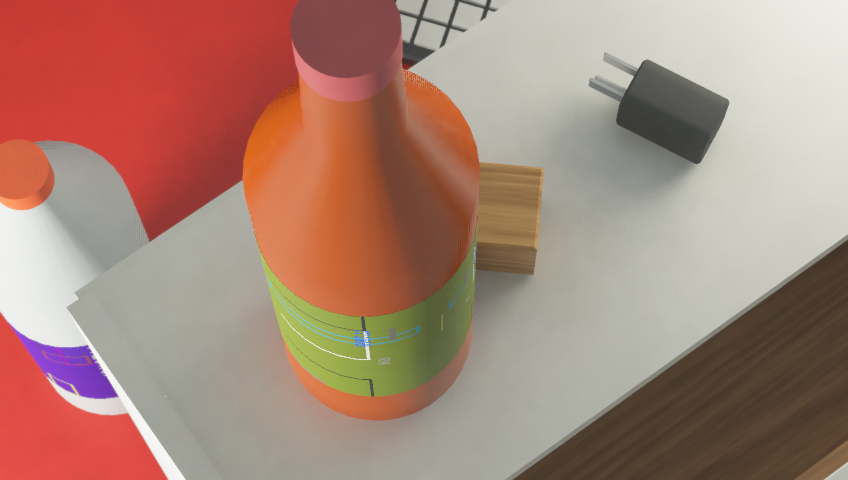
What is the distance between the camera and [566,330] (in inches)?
33.96

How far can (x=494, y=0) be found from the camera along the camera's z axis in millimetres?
1350

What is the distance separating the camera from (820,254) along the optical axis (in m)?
0.87

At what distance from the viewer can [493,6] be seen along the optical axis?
134.8cm

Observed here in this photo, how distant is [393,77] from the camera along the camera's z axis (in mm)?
590

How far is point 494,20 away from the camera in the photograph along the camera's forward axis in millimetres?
905

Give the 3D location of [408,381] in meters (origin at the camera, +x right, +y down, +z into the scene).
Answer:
(-0.006, 0.053, 0.801)

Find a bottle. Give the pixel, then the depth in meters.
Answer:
(365, 215), 0.651 meters

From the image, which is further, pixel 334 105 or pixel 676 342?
pixel 676 342

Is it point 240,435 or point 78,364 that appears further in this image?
point 78,364

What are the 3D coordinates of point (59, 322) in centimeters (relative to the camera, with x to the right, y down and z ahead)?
(-18.6, 4.2, 109.4)

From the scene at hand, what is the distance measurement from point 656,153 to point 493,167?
0.08 m

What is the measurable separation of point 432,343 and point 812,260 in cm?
18.9

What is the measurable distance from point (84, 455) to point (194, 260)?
43.7 cm

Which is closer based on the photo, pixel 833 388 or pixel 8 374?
pixel 833 388

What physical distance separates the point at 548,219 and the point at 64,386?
1.485 ft

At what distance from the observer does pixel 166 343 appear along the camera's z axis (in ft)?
2.83

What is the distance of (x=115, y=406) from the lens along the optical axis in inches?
49.92
